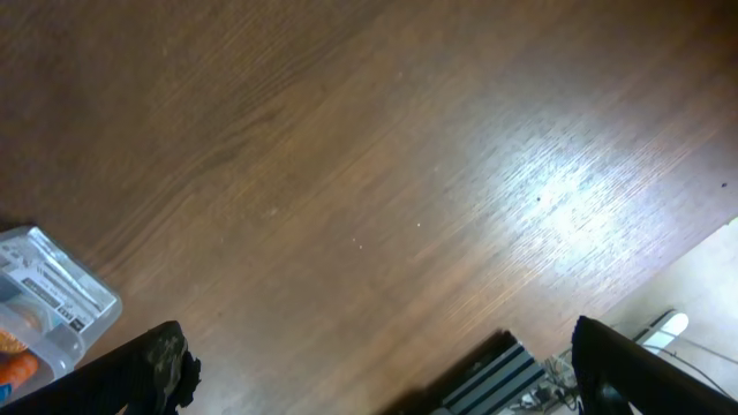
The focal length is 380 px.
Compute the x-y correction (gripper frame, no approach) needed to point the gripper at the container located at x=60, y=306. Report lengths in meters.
left by 0.240 m and down by 0.121 m
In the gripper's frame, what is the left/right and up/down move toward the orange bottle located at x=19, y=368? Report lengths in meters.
left by 0.333 m and down by 0.218 m
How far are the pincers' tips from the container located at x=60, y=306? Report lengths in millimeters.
312 mm
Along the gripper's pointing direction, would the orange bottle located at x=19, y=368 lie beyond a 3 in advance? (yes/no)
yes
